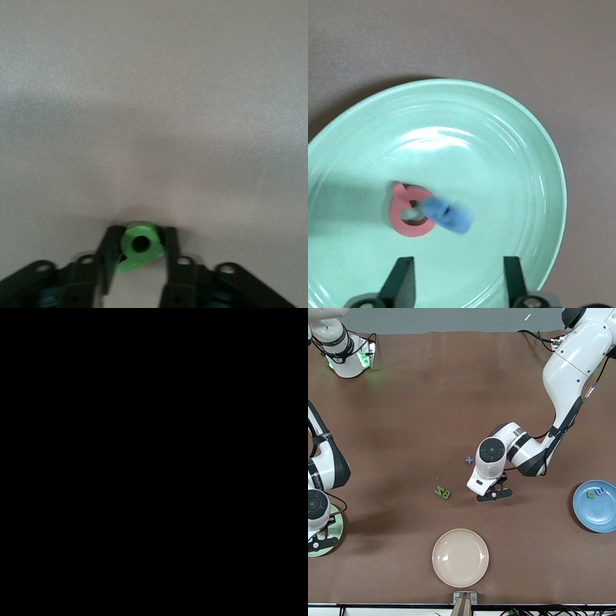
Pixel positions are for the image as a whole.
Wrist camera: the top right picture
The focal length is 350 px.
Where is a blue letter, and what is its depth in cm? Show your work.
Position in the image: (450, 214)
Edges: (441, 225), (450, 205)
Apparent size = √((450 − 441)² + (225 − 205)²) = 22 px
Actual size ≈ 1.4 cm
Depth = focal length × actual size ÷ apparent size = 350 × 1.4 ÷ 22 = 22.3 cm
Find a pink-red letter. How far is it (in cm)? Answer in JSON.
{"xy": [407, 211], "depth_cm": 22.5}
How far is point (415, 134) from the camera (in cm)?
21.7
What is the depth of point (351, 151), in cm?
19.8
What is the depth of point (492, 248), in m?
0.262
